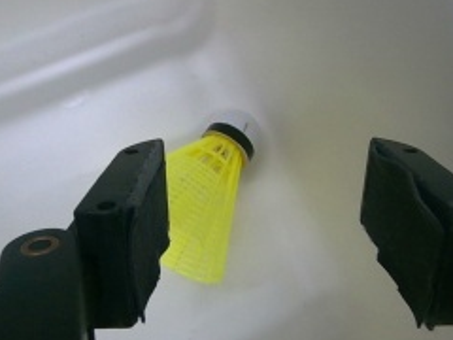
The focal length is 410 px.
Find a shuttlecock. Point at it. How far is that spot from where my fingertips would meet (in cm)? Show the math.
Where the fingertips would meet: pixel (255, 169), depth ≈ 10.8 cm
Shuttlecock: pixel (206, 165), depth ≈ 18.1 cm
Forward = object depth - fingertip depth = 18.1 - 10.8 = 7.3 cm
Right of the fingertips ≈ -1.8 cm
Down from the fingertips ≈ -0.5 cm
Straight-line distance = sqrt(forward^2 + right^2 + down^2) = sqrt(7.3^2 + (-1.8)^2 + (-0.5)^2) = 7.5 cm
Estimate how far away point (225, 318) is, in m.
0.206
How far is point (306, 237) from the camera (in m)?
0.213
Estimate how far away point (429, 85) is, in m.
0.101
